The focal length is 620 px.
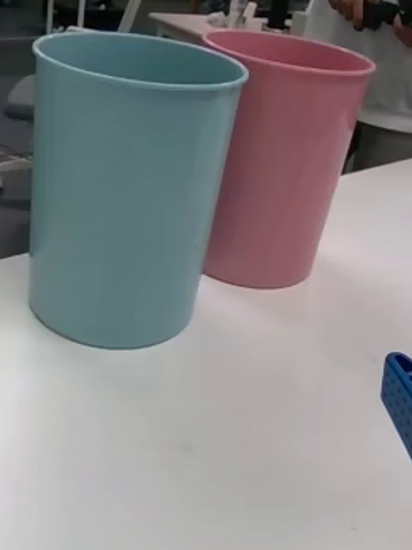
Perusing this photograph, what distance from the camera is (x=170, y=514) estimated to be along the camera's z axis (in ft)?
1.177

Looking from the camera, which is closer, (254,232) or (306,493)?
(306,493)

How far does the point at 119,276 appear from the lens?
0.422m

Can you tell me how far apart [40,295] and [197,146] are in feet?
0.542

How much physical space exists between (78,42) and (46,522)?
0.318 metres

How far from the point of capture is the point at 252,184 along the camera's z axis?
0.512 m

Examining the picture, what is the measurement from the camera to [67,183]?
1.268ft

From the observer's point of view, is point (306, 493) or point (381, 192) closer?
point (306, 493)

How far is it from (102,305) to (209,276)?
6.21 inches

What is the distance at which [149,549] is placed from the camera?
0.339 meters

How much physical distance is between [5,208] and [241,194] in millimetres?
1877

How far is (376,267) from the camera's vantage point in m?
0.658

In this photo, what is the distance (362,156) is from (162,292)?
0.903 meters

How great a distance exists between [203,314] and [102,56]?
0.731 ft

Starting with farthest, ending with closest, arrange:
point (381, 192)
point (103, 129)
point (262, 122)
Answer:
point (381, 192) → point (262, 122) → point (103, 129)

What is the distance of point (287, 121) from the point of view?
47.6cm

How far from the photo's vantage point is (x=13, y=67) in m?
3.800

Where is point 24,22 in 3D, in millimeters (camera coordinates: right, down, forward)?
(-1390, -1931, 4502)

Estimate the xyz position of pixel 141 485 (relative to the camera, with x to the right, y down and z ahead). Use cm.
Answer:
(-3.7, 11.9, 36.8)

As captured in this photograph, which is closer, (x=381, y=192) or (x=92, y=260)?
(x=92, y=260)

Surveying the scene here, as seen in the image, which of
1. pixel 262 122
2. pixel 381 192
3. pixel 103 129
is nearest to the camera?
pixel 103 129

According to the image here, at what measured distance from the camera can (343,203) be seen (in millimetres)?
787

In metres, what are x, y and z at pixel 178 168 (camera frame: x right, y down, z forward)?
(-0.017, -0.067, 0.385)
